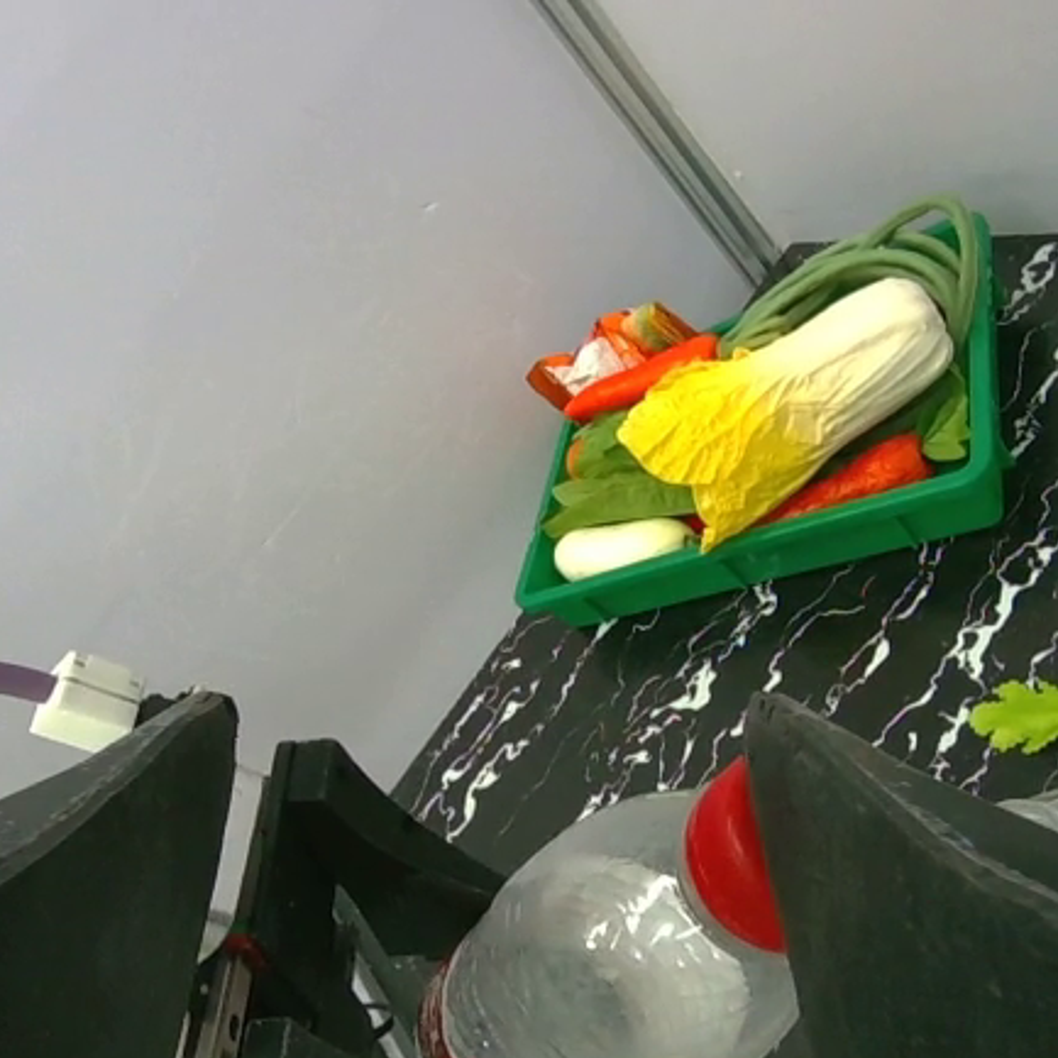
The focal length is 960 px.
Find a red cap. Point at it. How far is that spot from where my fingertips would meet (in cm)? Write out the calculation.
Where the fingertips would meet: at (494, 721), depth ≈ 14.9 cm
Red cap: at (726, 866), depth ≈ 14.7 cm
Forward = object depth − fingertip depth = 14.7 − 14.9 = -0.2 cm
Right of the fingertips ≈ 3.6 cm
Down from the fingertips ≈ 2.2 cm
Distance = √(forward² + right² + down²) = √((-0.2)² + 3.6² + 2.2²) = 4.2 cm
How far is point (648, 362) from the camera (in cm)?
74.8
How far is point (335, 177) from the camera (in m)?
0.740
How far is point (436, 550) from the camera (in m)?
0.866
